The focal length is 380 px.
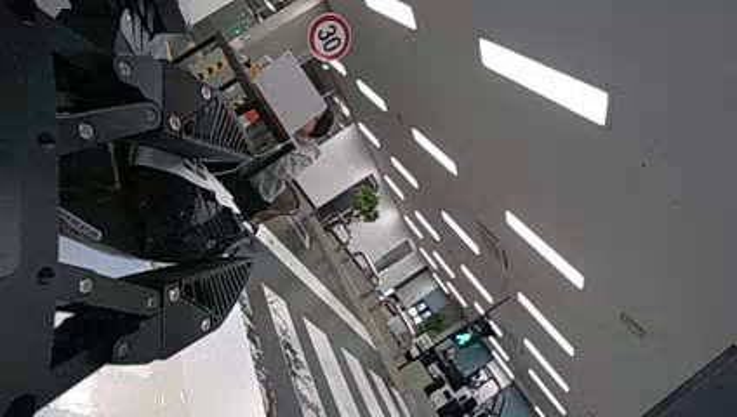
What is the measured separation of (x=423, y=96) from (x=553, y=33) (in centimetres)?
279.1

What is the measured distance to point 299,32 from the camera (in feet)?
20.55

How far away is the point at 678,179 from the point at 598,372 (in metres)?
4.23

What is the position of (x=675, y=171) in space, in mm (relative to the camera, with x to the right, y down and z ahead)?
(1829, -217, 2274)

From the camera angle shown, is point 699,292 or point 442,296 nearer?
point 699,292

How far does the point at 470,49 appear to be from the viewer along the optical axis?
3.60 m

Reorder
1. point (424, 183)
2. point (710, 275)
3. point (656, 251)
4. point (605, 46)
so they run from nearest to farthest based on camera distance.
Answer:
point (605, 46), point (710, 275), point (656, 251), point (424, 183)

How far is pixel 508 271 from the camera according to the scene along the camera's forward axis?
633.4 cm

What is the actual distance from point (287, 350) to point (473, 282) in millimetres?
5854

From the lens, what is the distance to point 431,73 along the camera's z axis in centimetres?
464.8

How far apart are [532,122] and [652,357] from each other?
8.883ft

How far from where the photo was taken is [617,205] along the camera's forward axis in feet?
9.64

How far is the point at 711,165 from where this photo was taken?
6.730 ft

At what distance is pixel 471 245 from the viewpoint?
713.4 cm

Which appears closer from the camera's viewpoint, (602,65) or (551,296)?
(602,65)

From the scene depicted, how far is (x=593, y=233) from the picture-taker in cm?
347.3

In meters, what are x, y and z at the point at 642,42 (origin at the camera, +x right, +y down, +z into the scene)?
(1.460, -0.897, 2.040)

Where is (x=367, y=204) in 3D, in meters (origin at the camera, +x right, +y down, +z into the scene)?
(-0.133, -0.050, 7.422)

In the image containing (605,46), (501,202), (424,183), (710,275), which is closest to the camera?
(605,46)

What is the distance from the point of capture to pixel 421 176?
765.3cm

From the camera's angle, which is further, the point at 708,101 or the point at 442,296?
the point at 442,296

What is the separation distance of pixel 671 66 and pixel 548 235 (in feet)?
8.68

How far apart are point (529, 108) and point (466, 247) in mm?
4553
